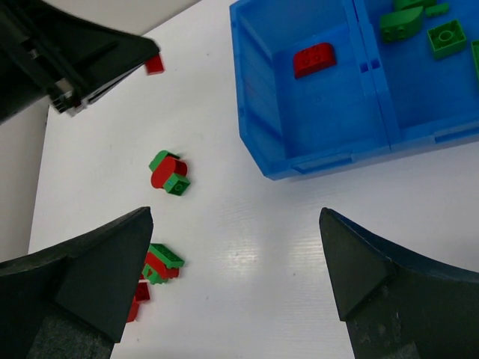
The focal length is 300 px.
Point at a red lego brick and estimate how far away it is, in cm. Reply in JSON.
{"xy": [316, 57], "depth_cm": 42.0}
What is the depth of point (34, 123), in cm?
86.5
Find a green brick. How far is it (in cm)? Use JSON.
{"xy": [447, 40], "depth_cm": 33.7}
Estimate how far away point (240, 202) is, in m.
0.453
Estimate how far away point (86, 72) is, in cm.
23.0
